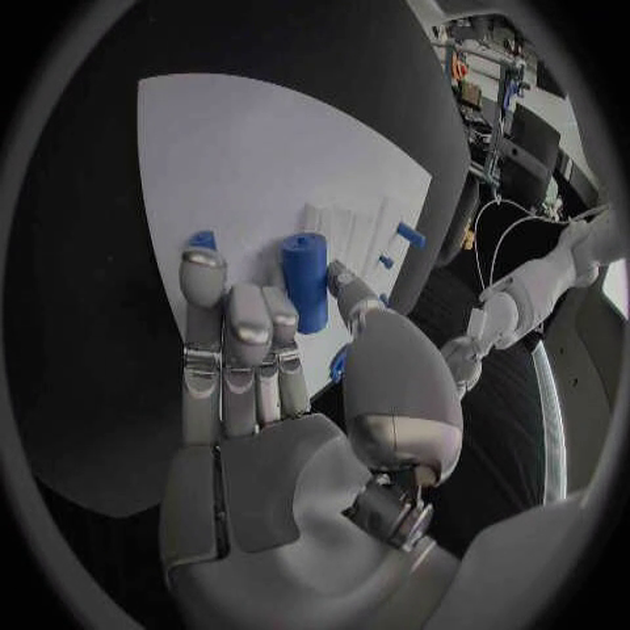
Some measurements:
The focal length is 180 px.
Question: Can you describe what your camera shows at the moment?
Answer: My grey robotic hand reaches over a white surface on a dark table, with a blue cylinder by the thumb, smaller blue pieces and white ribbed shapes nearby, and another robot arm and equipment off to the right.

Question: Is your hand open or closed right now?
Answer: Partly open

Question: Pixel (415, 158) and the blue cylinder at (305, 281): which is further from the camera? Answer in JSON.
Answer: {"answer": "pixel (415, 158)"}

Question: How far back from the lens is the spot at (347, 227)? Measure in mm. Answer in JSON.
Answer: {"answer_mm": 171}

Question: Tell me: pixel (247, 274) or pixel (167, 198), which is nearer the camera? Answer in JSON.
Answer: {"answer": "pixel (167, 198)"}

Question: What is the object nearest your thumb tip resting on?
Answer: A white sheet-like surface

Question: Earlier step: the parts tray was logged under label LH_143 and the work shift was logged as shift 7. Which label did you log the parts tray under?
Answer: LH_143

